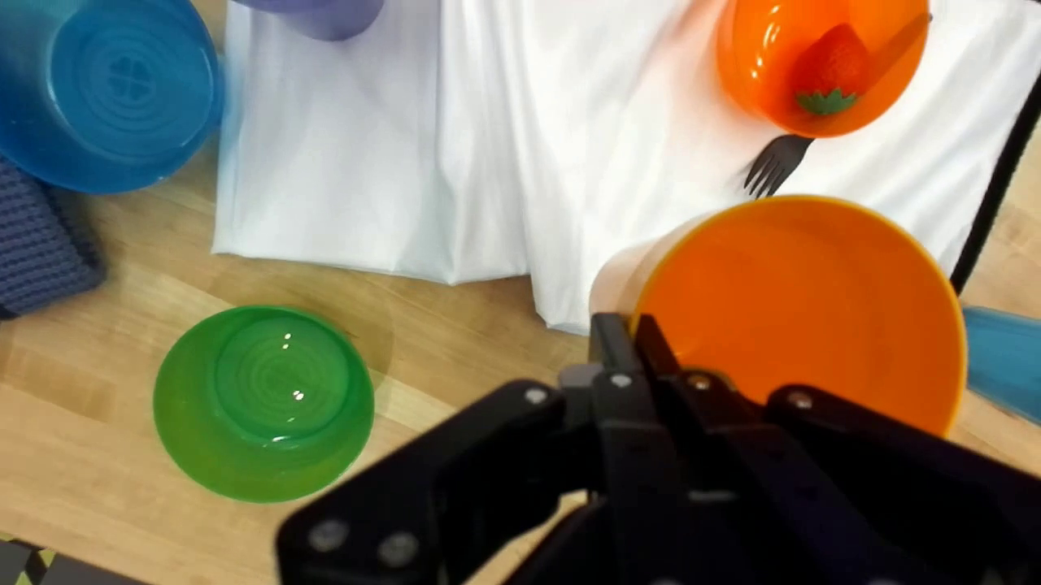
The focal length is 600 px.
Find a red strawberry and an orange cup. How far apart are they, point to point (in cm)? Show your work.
Red strawberry: pixel (833, 63), depth ≈ 34.4 cm
Orange cup: pixel (768, 29), depth ≈ 36.6 cm
Gap in the image plane ≈ 4.1 cm
Depth gap = 36.6 − 34.4 = 2.2 cm
Straight-line distance = √(gap in the image plane² + depth gap²) = √(4.1² + 2.2²) = 4.7 cm
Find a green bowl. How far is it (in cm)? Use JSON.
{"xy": [262, 403], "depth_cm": 38.4}
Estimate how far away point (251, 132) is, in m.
0.345
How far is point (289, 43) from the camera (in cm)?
34.1
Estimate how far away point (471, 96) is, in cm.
34.7
